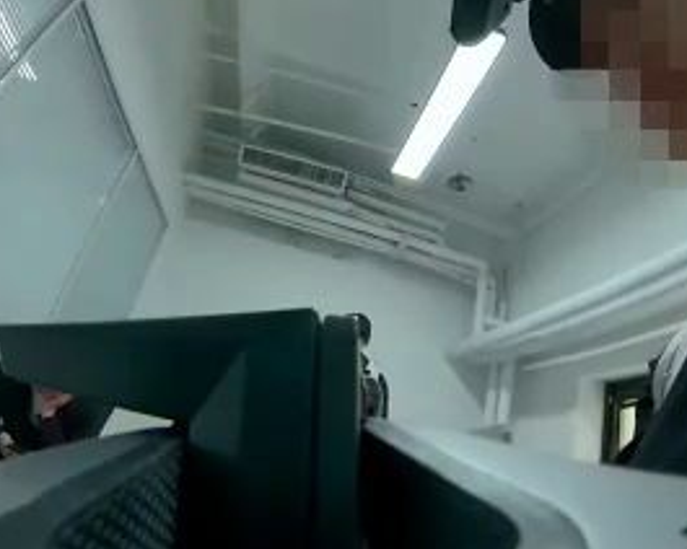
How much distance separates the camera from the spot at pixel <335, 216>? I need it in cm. The spot at pixel <335, 216> sits about 320.3 centimeters away.
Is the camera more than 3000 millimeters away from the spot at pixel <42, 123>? No.
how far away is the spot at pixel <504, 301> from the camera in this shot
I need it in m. About 3.525 meters.
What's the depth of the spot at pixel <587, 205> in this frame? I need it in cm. Roughly 281.7 centimeters from the viewpoint.
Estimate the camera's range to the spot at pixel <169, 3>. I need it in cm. It's roughly 177.7 centimeters from the lens.
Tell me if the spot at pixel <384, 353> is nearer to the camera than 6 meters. Yes.
